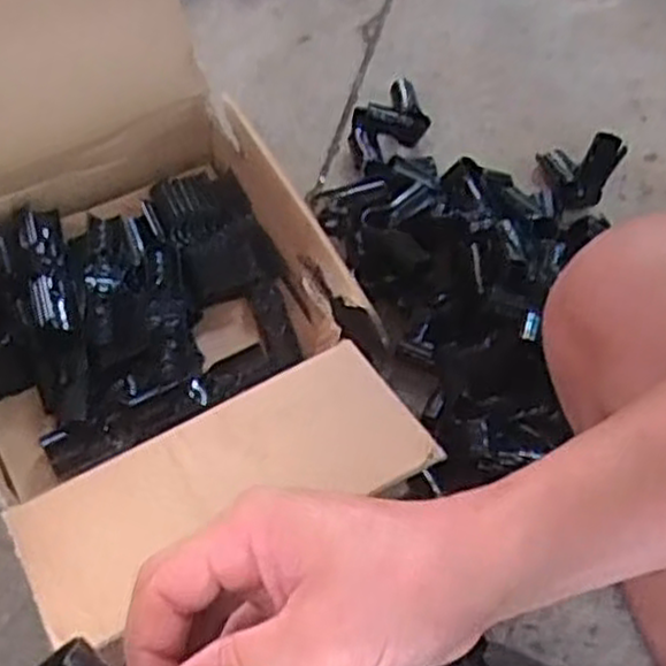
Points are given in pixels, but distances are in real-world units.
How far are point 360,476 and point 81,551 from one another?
0.680 ft

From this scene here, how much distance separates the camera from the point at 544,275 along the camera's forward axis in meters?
0.789

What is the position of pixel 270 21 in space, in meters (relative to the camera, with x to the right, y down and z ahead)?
(-0.083, -0.412, 1.164)

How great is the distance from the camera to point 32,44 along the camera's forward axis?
739mm

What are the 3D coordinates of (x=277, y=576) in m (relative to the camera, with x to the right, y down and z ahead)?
(-0.020, 0.086, 0.308)

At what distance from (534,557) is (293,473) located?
35.1cm

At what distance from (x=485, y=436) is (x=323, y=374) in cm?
15.9

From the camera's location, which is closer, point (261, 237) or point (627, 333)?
point (627, 333)

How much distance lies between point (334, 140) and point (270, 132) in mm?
74

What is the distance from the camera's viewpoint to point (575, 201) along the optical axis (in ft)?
3.079

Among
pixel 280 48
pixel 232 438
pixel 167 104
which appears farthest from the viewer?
pixel 280 48

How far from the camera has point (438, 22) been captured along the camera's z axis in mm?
1142

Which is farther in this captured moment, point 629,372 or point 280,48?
point 280,48

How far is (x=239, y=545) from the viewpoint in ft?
1.028

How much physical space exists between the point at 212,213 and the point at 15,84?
0.710 feet

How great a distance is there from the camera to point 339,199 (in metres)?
0.885

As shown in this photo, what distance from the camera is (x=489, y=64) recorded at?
1082 mm

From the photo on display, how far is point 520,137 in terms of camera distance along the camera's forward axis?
3.268 feet

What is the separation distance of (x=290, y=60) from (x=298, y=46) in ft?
0.105

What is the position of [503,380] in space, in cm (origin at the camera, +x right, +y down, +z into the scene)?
(14.5, 4.0, 75.6)

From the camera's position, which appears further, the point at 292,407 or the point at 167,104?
the point at 167,104

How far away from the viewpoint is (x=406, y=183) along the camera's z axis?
91.7 centimetres

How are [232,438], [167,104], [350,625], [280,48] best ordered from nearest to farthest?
[350,625], [232,438], [167,104], [280,48]
